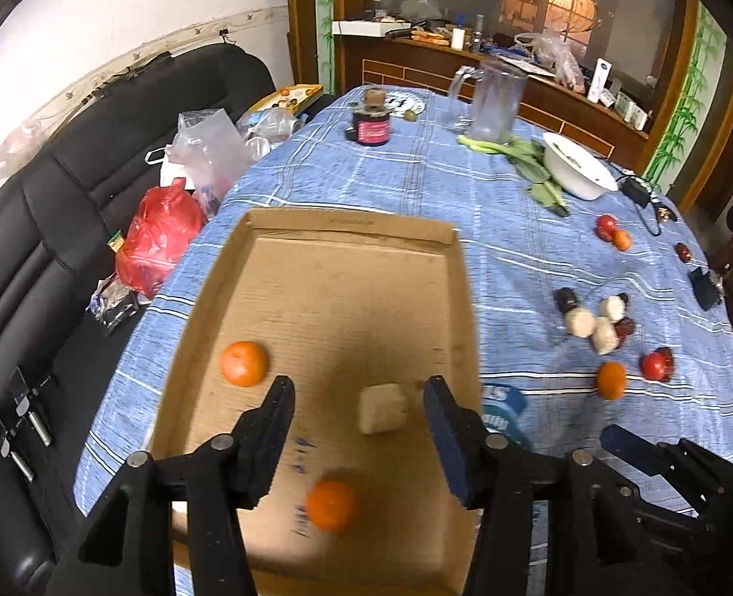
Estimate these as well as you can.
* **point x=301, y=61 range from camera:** 1.085 m
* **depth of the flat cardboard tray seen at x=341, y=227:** 0.284 m
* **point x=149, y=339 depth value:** 0.222 m
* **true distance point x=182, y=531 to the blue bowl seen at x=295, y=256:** not in view
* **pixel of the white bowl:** x=578, y=173
